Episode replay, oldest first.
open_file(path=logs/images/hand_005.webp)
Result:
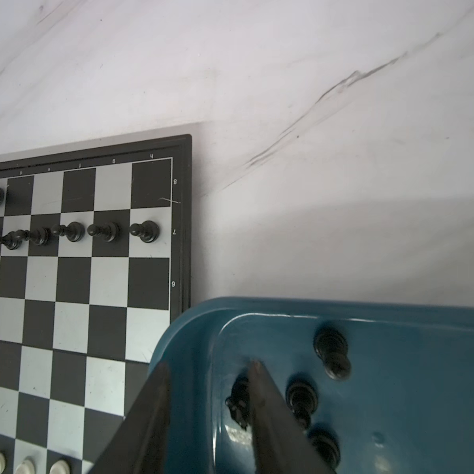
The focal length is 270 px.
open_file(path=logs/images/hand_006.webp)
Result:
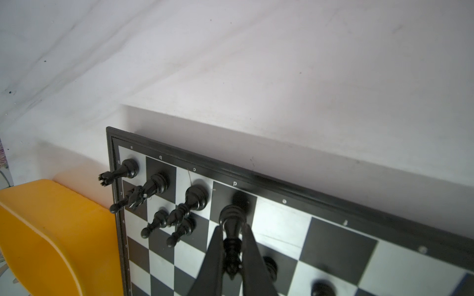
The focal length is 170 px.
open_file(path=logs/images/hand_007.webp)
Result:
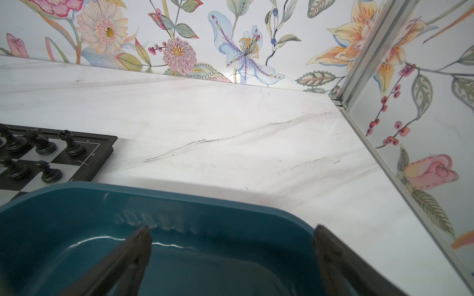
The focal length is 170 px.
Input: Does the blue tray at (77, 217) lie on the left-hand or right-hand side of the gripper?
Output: Left.
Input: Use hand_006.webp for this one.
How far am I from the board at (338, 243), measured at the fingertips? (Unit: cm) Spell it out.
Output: Seven centimetres.
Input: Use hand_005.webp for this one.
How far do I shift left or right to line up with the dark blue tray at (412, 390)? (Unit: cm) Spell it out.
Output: Right twelve centimetres.
